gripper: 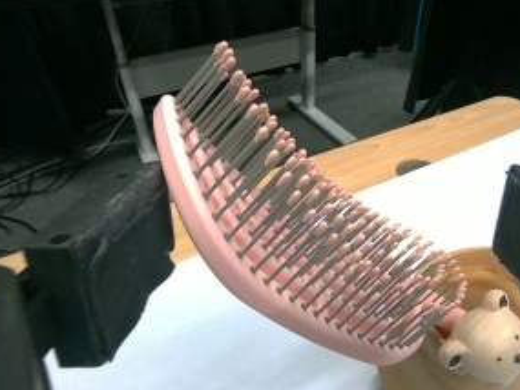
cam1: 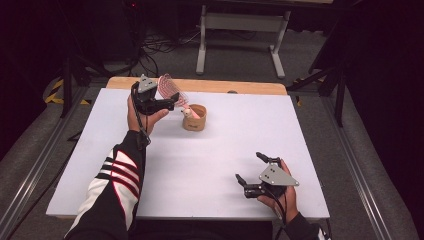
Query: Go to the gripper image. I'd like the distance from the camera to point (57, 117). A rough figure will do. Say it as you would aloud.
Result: One hundred forty-one centimetres
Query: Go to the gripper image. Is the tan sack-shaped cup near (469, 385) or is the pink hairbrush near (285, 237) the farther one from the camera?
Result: The tan sack-shaped cup
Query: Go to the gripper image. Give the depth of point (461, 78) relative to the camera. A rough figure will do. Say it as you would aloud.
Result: One hundred thirty-one centimetres
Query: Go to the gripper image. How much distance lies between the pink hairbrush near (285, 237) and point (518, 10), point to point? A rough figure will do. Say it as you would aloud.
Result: One hundred thirty-eight centimetres
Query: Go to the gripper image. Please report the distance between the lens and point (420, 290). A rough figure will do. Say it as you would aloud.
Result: Twelve centimetres
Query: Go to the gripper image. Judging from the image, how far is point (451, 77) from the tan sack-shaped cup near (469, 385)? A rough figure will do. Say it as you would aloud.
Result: One hundred forty-three centimetres
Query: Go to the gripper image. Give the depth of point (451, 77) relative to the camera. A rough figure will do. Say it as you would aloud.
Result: One hundred thirty-five centimetres
